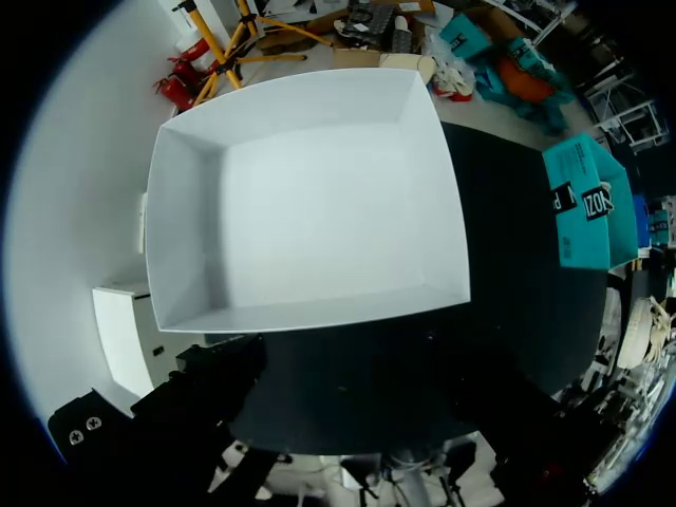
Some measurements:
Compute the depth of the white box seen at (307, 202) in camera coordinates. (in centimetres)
34.1 cm
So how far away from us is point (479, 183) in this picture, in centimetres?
34.5 cm
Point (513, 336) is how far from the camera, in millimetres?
348 mm
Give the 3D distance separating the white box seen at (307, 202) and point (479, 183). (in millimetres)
313 mm
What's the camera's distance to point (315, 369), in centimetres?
34.6 cm
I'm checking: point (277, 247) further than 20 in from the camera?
no
